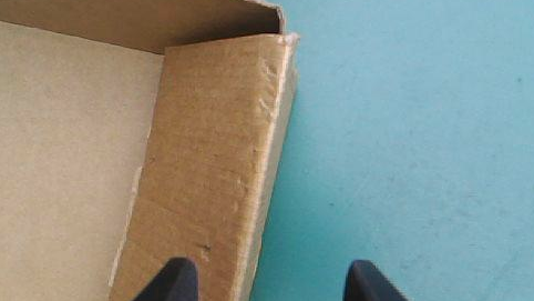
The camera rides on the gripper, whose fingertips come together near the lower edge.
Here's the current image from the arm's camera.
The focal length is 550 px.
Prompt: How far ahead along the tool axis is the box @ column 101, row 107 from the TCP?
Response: 7.3 inches

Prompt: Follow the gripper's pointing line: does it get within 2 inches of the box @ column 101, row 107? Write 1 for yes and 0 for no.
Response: 0

